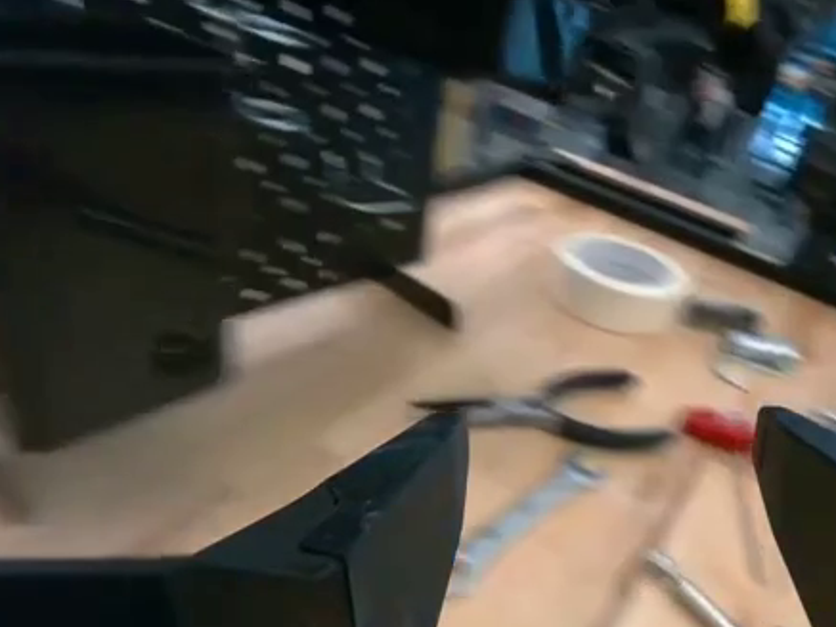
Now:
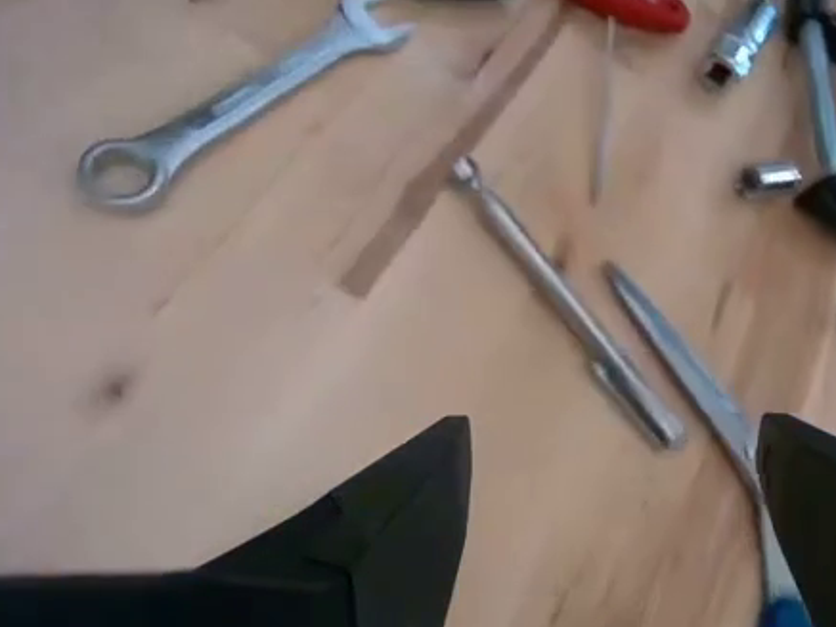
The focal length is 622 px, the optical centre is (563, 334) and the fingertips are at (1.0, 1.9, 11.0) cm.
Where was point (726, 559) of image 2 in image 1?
out of view
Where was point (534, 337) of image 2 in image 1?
out of view
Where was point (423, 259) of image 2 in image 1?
out of view
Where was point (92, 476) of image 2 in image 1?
out of view
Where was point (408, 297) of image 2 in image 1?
out of view
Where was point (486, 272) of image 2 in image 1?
out of view
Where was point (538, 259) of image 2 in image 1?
[723, 621]
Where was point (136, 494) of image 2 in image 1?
out of view
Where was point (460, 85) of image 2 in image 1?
[642, 503]
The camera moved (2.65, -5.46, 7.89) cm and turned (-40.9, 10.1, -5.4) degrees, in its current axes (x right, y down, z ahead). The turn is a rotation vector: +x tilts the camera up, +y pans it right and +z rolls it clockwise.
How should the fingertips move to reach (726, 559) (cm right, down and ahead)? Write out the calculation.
Same point in image 1: out of view, so can't triangulate
Depth ≈ 22.6 cm
Right of the camera = (x − centre x) × depth ÷ focal length = (726 − 563) × 22.6 ÷ 622 = 5.9 cm
Down from the camera = (y − centre y) × depth ÷ focal length = (559 − 334) × 22.6 ÷ 622 = 8.2 cm
From the fingertips = (right, down, depth) − fingertips = (5.9, 8.2, 22.6) − (1.0, 1.9, 11.0) = (4.9, 6.3, 11.6) cm
Between the fingers? no
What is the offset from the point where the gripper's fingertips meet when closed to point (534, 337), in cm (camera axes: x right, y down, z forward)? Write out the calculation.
Same point in image 1: out of view, so can't triangulate
Depth ≈ 22.1 cm
Right of the camera = (x − centre x) × depth ÷ focal length = (534 − 563) × 22.1 ÷ 622 = -1.0 cm
Down from the camera = (y − centre y) × depth ÷ focal length = (337 − 334) × 22.1 ÷ 622 = 0.1 cm
From the fingertips = (right, down, depth) − fingertips = (-1.0, 0.1, 22.1) − (1.0, 1.9, 11.0) = (-2.0, -1.8, 11.1) cm
Between the fingers? no
